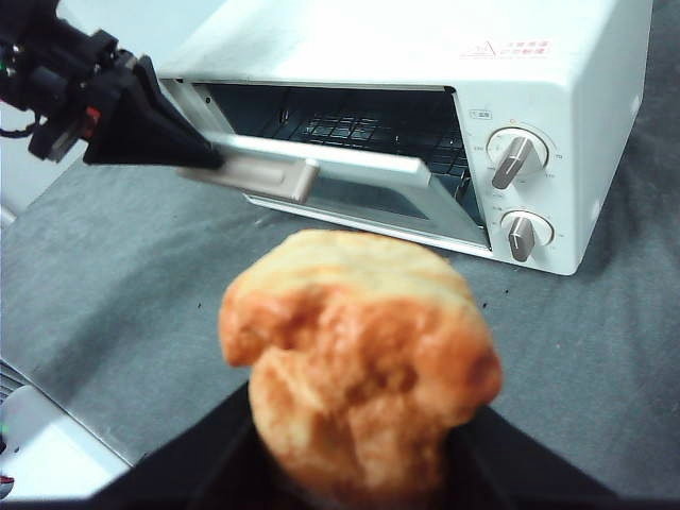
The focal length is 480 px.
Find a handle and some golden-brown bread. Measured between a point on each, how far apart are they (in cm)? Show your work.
Handle: pixel (361, 164), depth ~ 33.5 cm
Golden-brown bread: pixel (361, 351), depth ~ 7.7 cm
Difference across the image ~ 7.9 cm
Depth difference = 33.5 - 7.7 = 25.8 cm
Distance = sqrt(difference across the image**2 + depth difference**2) = sqrt(7.9**2 + 25.8**2) = 27.0 cm
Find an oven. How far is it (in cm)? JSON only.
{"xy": [573, 159], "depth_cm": 27.7}
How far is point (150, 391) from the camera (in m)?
0.479
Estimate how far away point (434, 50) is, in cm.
29.4
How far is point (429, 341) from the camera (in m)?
0.079
